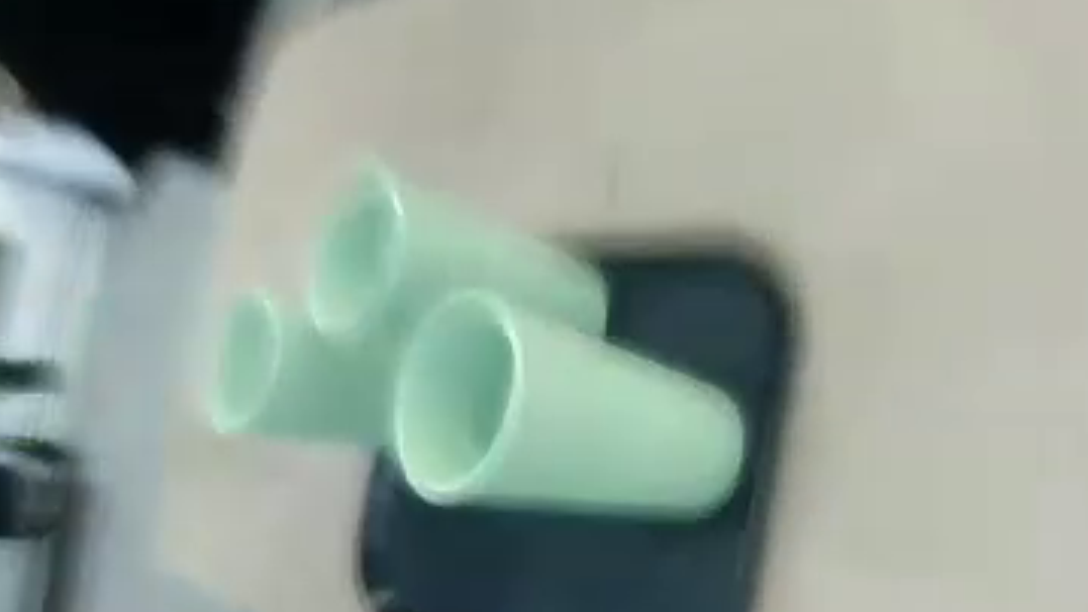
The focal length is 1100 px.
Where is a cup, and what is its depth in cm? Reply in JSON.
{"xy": [516, 407], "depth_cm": 43.3}
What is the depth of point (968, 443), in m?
0.464
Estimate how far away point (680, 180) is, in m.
0.622
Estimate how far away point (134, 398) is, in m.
3.783
